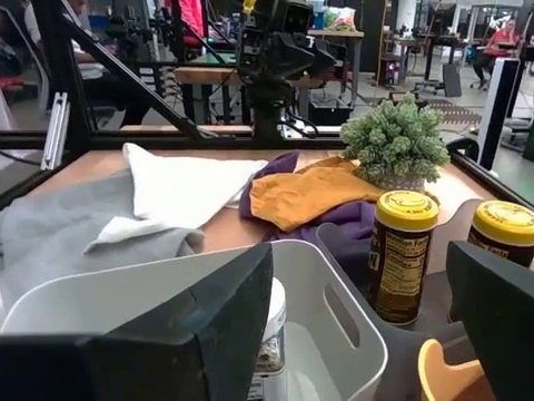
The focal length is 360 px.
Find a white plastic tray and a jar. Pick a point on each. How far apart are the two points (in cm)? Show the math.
White plastic tray: pixel (89, 302), depth ≈ 24.6 cm
Jar: pixel (407, 211), depth ≈ 27.6 cm
Offset across the image ≈ 23.4 cm
Depth offset = 27.6 - 24.6 = 3.0 cm
Total distance = sqrt(offset across the image^2 + depth offset^2) = sqrt(23.4^2 + 3.0^2) = 23.6 cm
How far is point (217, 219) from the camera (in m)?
0.478
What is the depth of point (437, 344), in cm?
20.6
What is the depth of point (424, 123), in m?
0.474
